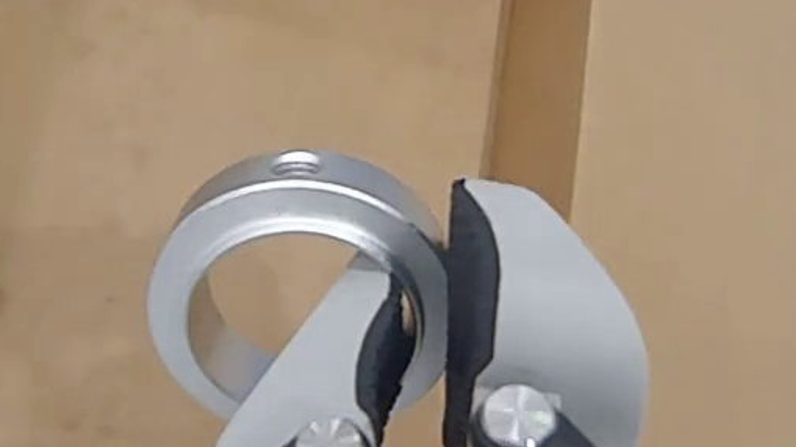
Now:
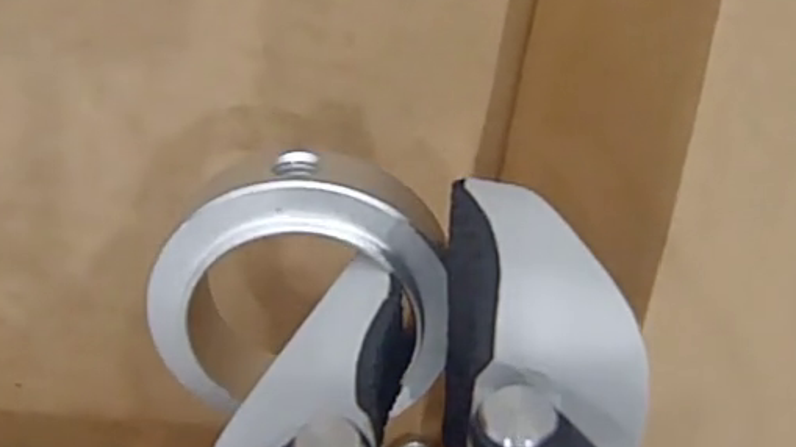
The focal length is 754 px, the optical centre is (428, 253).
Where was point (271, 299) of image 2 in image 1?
out of view
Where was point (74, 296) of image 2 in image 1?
out of view
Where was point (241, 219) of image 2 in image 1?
moved
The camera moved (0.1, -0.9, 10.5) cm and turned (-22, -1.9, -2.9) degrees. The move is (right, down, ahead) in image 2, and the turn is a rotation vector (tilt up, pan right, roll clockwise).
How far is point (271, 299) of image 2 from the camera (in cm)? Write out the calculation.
Same point in image 1: out of view, so can't triangulate
Depth ≈ 16.5 cm
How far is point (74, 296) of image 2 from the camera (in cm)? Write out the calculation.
Same point in image 1: out of view, so can't triangulate
Depth ≈ 15.6 cm
